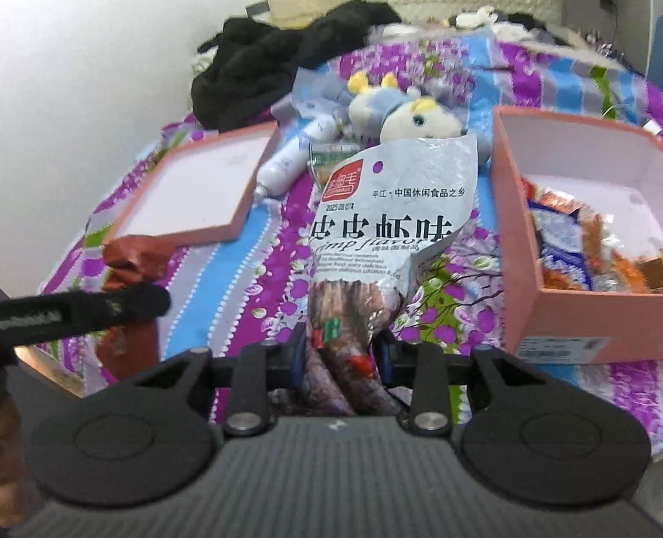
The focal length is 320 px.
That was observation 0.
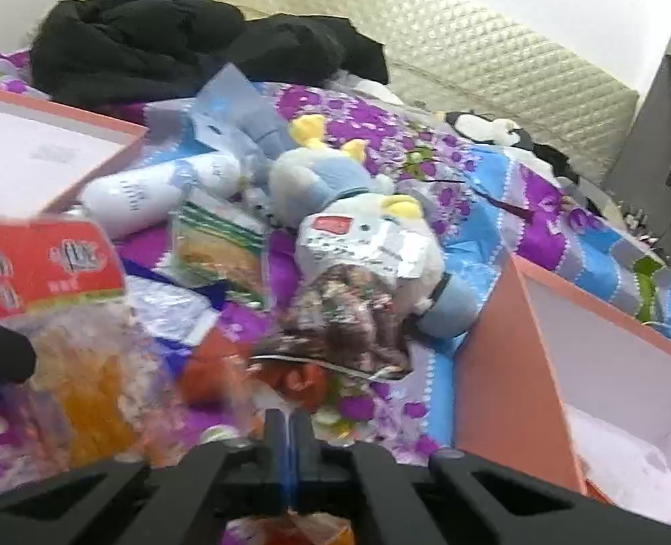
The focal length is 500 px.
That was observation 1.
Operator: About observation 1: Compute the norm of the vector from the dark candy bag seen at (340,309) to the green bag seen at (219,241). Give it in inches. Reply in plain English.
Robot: It comes to 7.3 in.
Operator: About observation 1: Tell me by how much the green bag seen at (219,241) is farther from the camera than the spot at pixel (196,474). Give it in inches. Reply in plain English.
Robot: by 15.4 in
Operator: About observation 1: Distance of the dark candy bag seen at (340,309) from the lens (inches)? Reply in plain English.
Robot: Somewhere near 13.3 in.
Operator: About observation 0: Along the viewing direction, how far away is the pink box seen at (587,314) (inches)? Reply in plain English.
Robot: Its depth is about 7.1 in.
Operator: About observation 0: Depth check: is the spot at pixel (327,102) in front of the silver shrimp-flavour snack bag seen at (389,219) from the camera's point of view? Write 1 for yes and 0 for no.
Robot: 0
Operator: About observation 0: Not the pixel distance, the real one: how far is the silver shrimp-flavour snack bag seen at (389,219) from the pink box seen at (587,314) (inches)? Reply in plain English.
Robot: Roughly 7.2 in in a straight line.
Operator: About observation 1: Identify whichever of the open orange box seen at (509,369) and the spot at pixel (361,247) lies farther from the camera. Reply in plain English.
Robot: The spot at pixel (361,247), it's more distant.
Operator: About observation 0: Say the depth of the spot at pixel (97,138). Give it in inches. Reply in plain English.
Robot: Around 41.1 in.
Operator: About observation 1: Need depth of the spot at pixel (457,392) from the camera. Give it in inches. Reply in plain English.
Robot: 16.6 in, roughly.
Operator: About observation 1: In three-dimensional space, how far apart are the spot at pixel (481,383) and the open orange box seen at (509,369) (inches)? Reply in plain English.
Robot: ~1.9 in
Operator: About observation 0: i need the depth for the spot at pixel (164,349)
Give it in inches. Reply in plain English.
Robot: It's about 14.1 in away.
